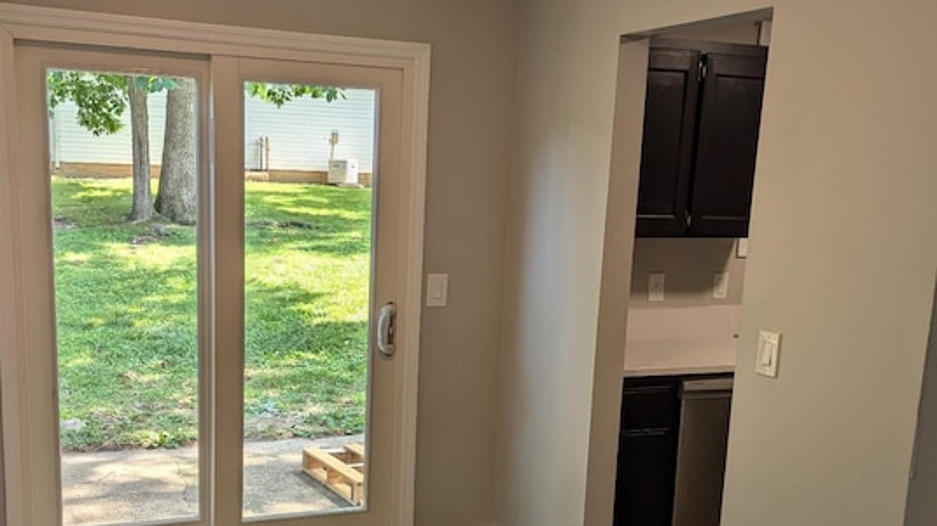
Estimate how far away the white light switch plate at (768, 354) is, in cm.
290.4
